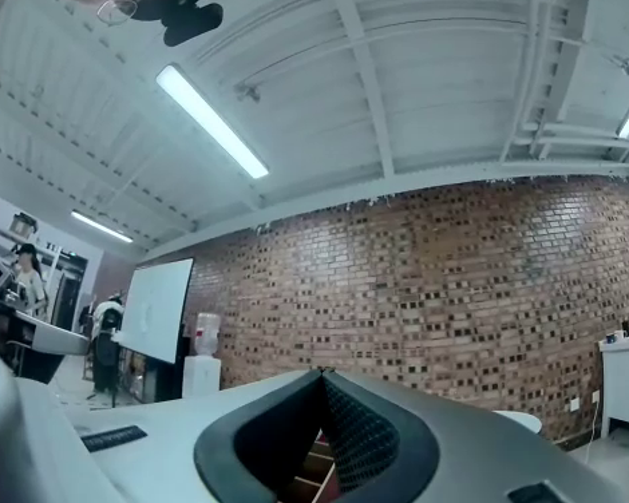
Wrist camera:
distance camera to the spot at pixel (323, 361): 1.69 m.
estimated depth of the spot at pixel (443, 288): 1.54 m.
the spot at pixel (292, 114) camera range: 1.86 m.
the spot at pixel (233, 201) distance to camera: 3.12 m.
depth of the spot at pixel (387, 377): 1.43 m.
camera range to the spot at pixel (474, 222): 1.65 m.
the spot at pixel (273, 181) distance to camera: 2.75 m.
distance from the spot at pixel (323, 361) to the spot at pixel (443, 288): 1.26 m.
